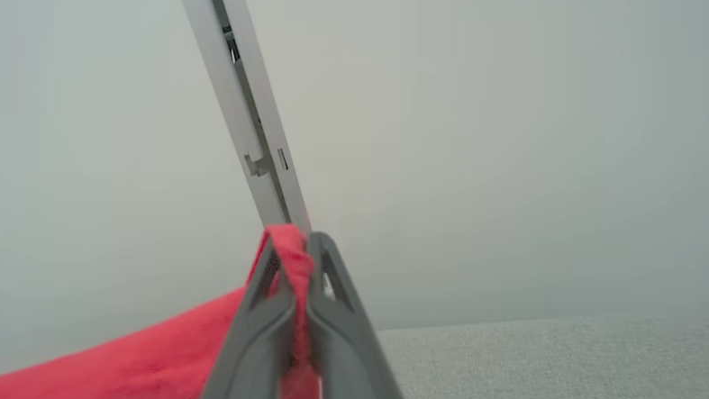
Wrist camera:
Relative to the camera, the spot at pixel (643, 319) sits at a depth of 43.7 centimetres.
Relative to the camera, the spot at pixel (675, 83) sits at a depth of 58.6 centimetres.
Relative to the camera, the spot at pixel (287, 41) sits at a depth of 59.9 centimetres.
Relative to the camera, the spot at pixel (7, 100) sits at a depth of 66.5 centimetres.
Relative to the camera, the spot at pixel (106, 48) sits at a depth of 61.4 centimetres.
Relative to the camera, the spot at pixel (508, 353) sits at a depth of 41.2 centimetres.
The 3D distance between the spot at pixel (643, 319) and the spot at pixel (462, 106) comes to 31.7 centimetres.
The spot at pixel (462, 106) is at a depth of 62.0 centimetres.
